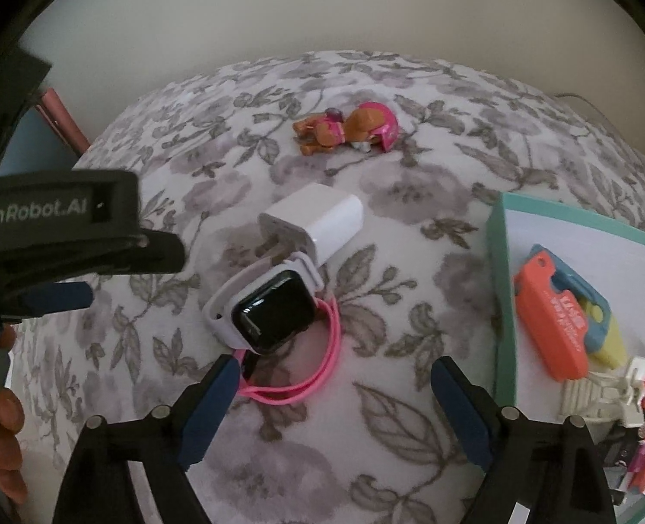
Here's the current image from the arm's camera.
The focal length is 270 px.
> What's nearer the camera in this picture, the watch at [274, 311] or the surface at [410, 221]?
The watch at [274, 311].
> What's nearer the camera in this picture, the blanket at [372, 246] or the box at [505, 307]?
The box.
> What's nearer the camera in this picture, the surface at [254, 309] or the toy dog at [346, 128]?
The surface at [254, 309].
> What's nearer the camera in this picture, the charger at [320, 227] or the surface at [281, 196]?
The charger at [320, 227].
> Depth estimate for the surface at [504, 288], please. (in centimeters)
10.8 centimeters.
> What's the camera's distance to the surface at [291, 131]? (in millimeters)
225 millimeters.
